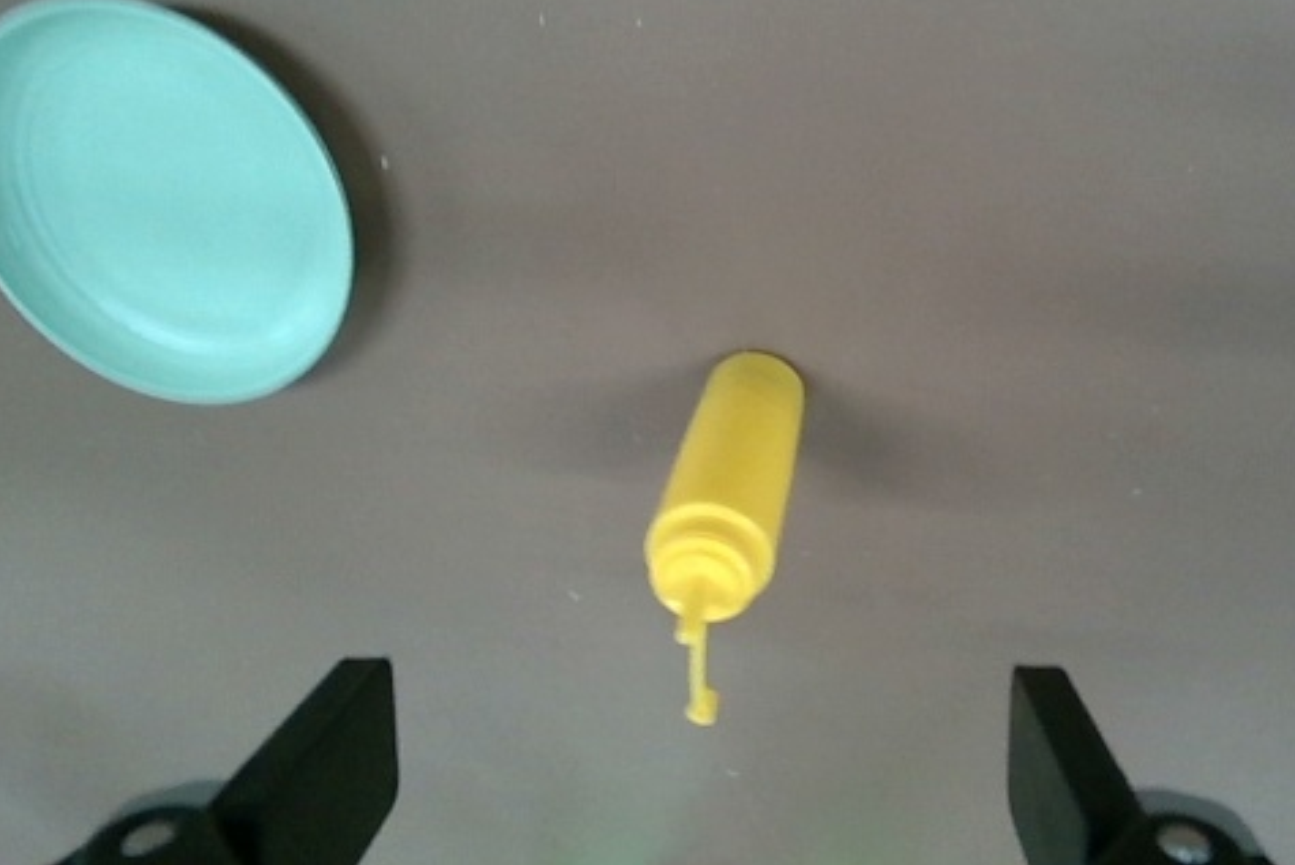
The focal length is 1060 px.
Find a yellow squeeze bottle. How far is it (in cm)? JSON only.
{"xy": [715, 525], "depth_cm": 38.8}
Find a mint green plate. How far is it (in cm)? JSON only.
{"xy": [148, 189], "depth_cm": 51.1}
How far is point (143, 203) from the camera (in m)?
0.514
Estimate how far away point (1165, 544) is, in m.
0.527
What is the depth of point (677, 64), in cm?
45.9
